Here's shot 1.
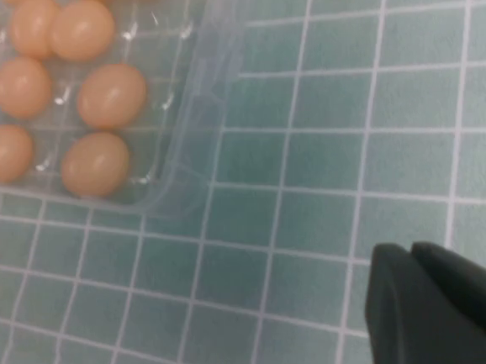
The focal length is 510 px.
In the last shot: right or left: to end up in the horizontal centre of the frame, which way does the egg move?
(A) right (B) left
A

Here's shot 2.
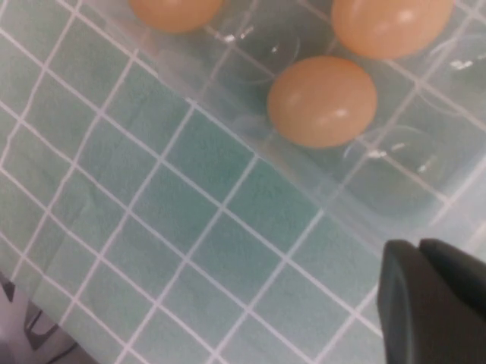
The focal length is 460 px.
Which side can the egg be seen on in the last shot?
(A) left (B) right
B

